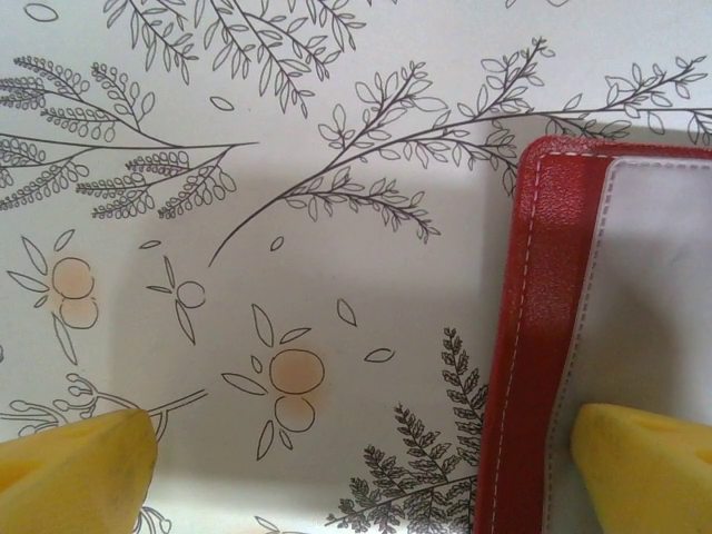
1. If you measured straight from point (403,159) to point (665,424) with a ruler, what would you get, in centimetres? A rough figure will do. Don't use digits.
seven centimetres
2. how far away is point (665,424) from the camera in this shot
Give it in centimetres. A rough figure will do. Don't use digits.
eight centimetres
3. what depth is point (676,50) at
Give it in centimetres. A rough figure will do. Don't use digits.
nine centimetres
